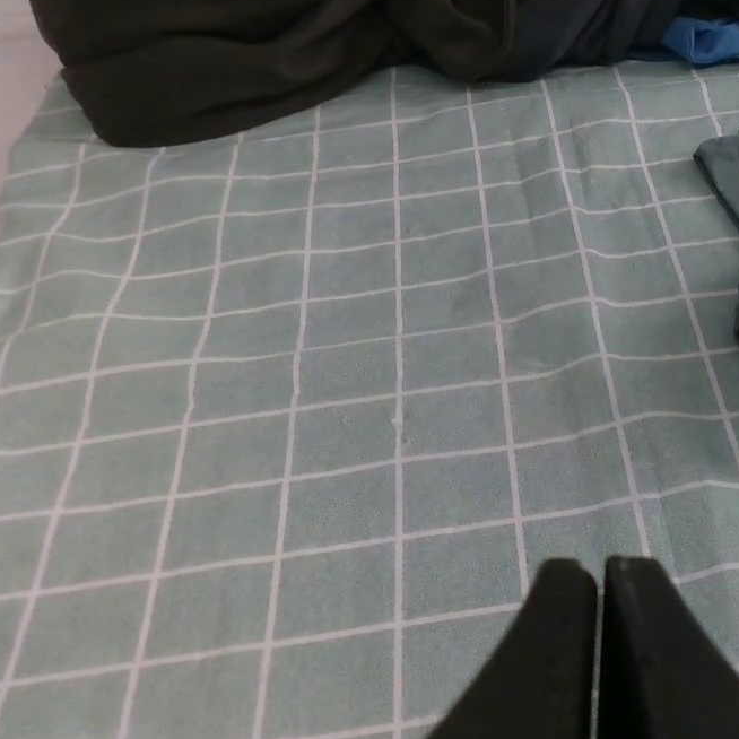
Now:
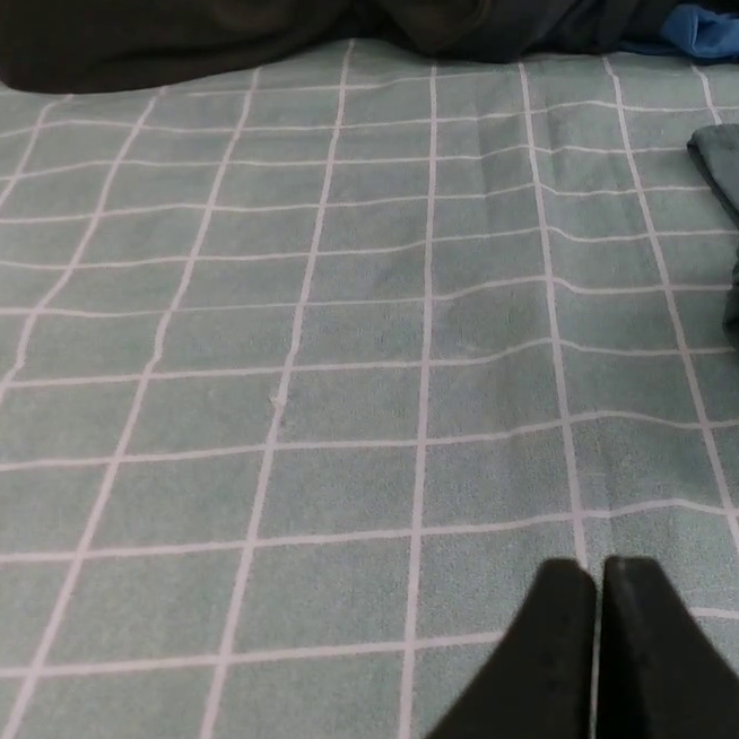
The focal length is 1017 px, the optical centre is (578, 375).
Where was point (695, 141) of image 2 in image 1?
[700, 154]
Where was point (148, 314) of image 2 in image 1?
[282, 355]
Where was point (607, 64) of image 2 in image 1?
[618, 75]
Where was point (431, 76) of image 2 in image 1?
[467, 104]
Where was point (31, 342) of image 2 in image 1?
[196, 388]
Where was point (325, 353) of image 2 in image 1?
[425, 377]
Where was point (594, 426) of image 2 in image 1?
[641, 425]
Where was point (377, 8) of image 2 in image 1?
[413, 41]
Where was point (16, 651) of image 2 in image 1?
[252, 631]
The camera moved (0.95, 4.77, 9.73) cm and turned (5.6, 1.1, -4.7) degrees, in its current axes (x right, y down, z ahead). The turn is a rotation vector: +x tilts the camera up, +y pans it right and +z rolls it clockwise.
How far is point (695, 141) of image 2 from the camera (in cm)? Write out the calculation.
In image 1: (700, 154)
Lens distortion: small
Without the rotation = (700, 154) rotated by (-5.6, -1.1, 4.7) degrees = (692, 266)
Disparity in y = 266 - 141 = 125 px
Pixels from centre = 266 - 375 = -109 px
Depth = (focal length × move down - pixels from centre × move ahead) / disparity = (1017 × 4.77 - (-109) × 9.73) / 125 = (4851.09 - (-1060.57)) / 125 = 5911.66 / 125 = 47.3 cm
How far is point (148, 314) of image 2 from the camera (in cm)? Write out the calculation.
In image 1: (282, 355)
Lens distortion: small
Without the rotation = (282, 355) rotated by (-5.6, -1.1, 4.7) degrees = (259, 429)
Disparity in y = 429 - 314 = 115 px
Pixels from centre = 429 - 375 = 54 px
Depth = (focal length × move down - pixels from centre × move ahead) / disparity = (1017 × 4.77 - 54 × 9.73) / 115 = (4851.09 - 525.42) / 115 = 4325.67 / 115 = 37.6 cm
